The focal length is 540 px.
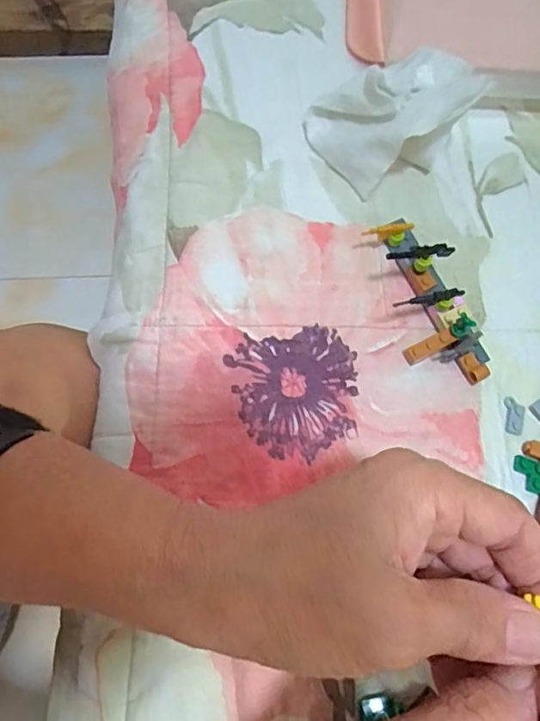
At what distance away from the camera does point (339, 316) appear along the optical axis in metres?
0.296

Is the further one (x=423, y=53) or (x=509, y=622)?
(x=423, y=53)

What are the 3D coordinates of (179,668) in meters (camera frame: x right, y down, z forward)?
(-0.041, 0.139, 0.244)

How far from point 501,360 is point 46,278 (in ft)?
2.342

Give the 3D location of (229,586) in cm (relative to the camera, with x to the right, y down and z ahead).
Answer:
(-1.2, 6.4, 15.4)

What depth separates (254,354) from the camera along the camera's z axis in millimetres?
285

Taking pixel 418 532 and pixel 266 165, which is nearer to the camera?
pixel 418 532

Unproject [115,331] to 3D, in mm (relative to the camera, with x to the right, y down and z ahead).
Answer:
(-84, -16, 295)

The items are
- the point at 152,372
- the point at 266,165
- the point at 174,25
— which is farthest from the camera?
the point at 174,25

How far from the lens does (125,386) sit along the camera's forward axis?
28.5 centimetres

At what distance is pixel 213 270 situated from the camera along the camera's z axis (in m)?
0.296

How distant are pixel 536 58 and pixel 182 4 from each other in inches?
9.29

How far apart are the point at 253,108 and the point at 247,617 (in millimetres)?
288

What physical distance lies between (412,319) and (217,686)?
0.205m

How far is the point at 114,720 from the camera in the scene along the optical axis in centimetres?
24.3

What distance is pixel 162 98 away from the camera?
0.337 metres

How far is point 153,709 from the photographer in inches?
9.47

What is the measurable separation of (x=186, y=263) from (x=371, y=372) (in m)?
0.117

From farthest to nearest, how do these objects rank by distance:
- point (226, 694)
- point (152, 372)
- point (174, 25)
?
1. point (174, 25)
2. point (152, 372)
3. point (226, 694)

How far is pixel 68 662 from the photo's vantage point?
0.258 m

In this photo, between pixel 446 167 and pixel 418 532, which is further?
pixel 446 167

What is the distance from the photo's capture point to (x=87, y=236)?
32.51 inches

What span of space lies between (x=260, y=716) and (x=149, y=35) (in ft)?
1.304
